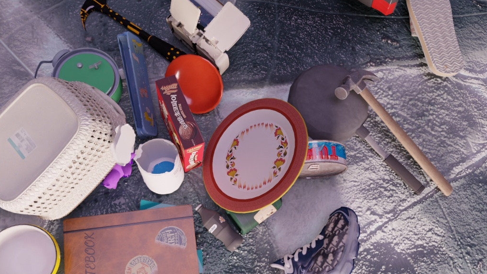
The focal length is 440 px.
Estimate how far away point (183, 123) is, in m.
0.792
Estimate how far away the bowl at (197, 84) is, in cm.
87.4
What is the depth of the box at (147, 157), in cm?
78.2
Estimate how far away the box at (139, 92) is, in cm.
85.3
